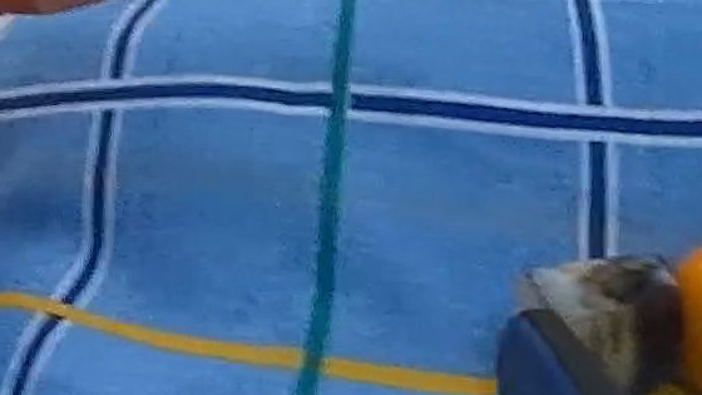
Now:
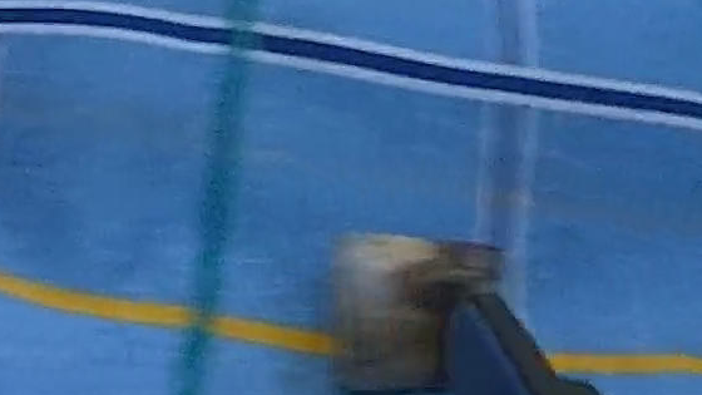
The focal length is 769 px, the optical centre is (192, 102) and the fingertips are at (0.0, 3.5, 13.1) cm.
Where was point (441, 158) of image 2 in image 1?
[534, 196]
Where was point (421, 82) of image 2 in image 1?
[507, 126]
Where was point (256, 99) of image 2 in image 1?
[357, 154]
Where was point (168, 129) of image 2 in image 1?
[277, 186]
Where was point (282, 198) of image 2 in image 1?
[387, 243]
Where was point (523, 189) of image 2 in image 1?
[612, 220]
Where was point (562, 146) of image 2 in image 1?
[647, 176]
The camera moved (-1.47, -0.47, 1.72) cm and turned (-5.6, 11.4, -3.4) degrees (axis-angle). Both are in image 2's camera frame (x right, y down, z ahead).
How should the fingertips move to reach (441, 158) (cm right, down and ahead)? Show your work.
In image 1: (534, 196)
Lens distortion: too large to triangulate
Depth: about 20.1 cm
Right of the camera: about 6.8 cm
Down from the camera: about 1.5 cm
Offset = (right, down, depth) - fingertips = (6.8, 1.5, 20.1) - (0.0, 3.5, 13.1) = (6.8, -2.0, 7.0) cm
If I closed now, would that point be between the fingertips? no
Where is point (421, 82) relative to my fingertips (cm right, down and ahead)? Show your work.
In image 1: (507, 126)
Lens distortion: too large to triangulate
Depth: about 20.8 cm
Right of the camera: about 6.4 cm
Down from the camera: about -0.6 cm
Offset = (right, down, depth) - fingertips = (6.4, -0.6, 20.8) - (0.0, 3.5, 13.1) = (6.4, -4.1, 7.7) cm
If I closed now, would that point be between the fingertips? no
